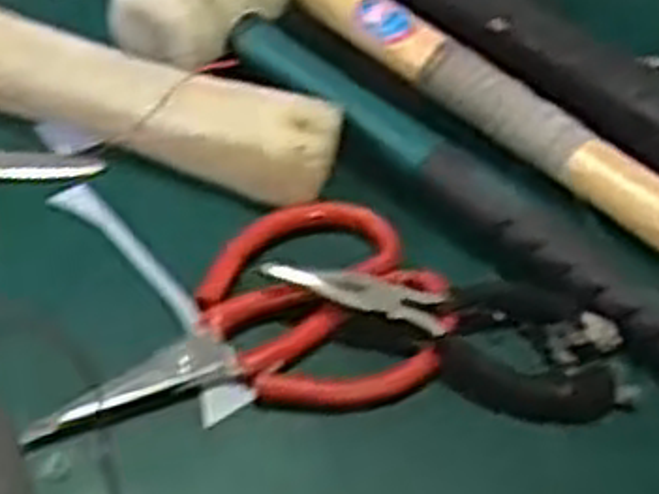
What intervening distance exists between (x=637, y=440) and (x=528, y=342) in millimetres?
51

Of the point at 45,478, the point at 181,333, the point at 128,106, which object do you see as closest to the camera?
the point at 45,478

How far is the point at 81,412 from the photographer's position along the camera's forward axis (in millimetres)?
435

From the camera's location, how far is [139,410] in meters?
0.441

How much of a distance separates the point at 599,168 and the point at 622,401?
0.106 metres

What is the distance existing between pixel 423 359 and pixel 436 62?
0.147 metres

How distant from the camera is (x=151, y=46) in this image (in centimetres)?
52.9

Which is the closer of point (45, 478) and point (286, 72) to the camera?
point (45, 478)

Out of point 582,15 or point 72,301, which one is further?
point 582,15

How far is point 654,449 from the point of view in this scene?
46.9 cm

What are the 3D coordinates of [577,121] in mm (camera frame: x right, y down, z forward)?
(104, -53, 550)

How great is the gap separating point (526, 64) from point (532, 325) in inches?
5.25

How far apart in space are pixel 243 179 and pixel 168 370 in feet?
0.281

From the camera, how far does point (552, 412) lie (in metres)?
0.461

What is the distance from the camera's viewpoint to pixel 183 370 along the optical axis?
451mm

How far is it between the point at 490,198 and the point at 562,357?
0.217ft

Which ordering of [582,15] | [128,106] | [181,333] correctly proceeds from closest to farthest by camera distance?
[181,333] → [128,106] → [582,15]

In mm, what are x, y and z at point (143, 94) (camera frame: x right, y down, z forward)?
(-74, -60, 509)

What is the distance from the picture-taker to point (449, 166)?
509mm

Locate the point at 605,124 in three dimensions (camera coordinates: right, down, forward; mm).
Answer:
(115, -51, 546)

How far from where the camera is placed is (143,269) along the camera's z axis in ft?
1.588

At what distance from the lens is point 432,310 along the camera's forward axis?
0.479 m

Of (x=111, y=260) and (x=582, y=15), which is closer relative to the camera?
(x=111, y=260)
